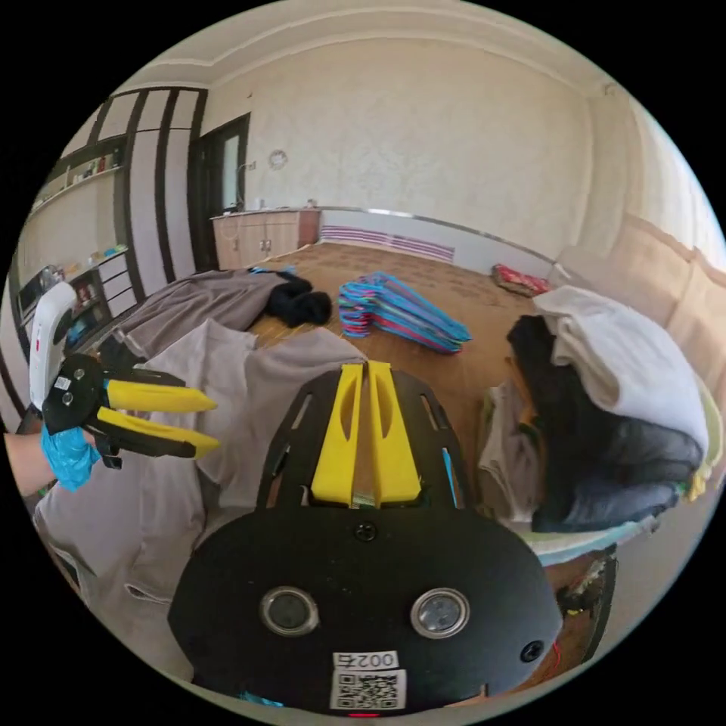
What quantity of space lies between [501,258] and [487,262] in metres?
0.253

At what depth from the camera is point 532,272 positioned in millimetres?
2581

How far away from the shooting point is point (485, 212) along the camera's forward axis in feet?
7.749

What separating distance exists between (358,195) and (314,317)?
10.101ft

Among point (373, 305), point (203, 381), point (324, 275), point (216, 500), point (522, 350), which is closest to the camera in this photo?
point (216, 500)

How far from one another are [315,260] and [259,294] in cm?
142.7

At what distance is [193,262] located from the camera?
4.027 meters

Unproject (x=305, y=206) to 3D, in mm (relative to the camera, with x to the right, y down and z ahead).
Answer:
(-1042, -2786, 2973)

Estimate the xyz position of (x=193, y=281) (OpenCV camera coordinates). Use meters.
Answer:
(-1.288, -0.642, 1.203)

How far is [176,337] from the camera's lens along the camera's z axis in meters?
0.738

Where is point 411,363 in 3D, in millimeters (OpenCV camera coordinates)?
(204, -17, 919)

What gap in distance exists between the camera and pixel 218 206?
330.4 cm

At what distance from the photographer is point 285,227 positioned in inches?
106.42

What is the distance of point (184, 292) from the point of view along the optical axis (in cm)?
108.3

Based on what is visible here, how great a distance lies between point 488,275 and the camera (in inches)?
114.22

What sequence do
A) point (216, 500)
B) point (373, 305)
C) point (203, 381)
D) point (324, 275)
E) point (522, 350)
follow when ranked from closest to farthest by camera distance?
point (216, 500), point (522, 350), point (203, 381), point (373, 305), point (324, 275)

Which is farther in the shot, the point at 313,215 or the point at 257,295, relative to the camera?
the point at 313,215

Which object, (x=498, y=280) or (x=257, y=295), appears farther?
(x=498, y=280)

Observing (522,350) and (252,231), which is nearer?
(522,350)

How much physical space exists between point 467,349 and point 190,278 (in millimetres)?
1929

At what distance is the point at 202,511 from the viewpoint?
12.62 inches

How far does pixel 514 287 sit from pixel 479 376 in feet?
7.481

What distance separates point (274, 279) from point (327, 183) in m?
2.926
